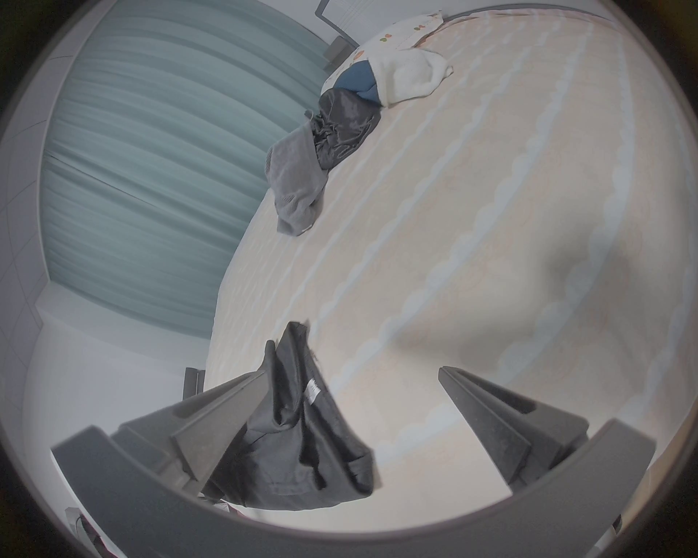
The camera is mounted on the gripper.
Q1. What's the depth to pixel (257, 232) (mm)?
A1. 742 mm.

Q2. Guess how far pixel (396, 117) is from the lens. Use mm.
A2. 250 mm.

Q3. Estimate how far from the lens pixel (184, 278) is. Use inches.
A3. 59.4 in.

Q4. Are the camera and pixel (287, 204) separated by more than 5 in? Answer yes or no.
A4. Yes.

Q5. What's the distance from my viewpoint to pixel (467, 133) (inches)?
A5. 5.6 in.

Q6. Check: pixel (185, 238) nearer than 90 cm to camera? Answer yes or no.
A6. No.

